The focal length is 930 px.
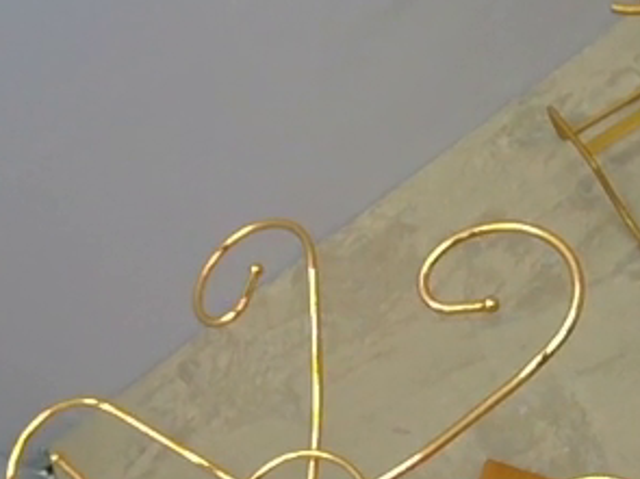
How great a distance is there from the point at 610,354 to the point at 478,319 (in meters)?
0.097

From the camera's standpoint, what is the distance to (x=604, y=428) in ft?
1.966

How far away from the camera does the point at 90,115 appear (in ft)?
2.013

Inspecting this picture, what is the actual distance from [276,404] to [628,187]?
30.4 centimetres

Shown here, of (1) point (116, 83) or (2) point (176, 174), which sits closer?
(1) point (116, 83)

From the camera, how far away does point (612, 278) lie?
0.648 metres

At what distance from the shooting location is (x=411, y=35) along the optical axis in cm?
68.0

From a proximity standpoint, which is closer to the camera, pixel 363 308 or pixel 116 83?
pixel 116 83

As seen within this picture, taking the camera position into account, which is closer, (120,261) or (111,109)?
(111,109)

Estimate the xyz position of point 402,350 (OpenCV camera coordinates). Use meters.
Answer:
(0.060, 0.083, 0.692)

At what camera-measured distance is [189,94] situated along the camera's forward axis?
0.634m

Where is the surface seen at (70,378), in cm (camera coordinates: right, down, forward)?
(-20.8, 11.6, 75.9)

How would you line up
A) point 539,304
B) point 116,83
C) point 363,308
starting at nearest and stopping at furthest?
point 116,83
point 539,304
point 363,308

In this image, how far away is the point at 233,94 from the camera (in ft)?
2.127

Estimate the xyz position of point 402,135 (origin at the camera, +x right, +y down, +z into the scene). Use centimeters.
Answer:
(6.3, -8.0, 73.6)

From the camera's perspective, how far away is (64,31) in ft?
1.860

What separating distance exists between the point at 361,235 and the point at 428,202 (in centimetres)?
6.0

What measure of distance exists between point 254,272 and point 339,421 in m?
0.141

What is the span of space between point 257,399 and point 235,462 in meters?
0.052

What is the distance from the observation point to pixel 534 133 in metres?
0.734

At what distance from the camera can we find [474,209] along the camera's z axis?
0.725 meters

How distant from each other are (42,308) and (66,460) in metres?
0.158

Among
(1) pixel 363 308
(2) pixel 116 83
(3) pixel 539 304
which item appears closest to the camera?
(2) pixel 116 83
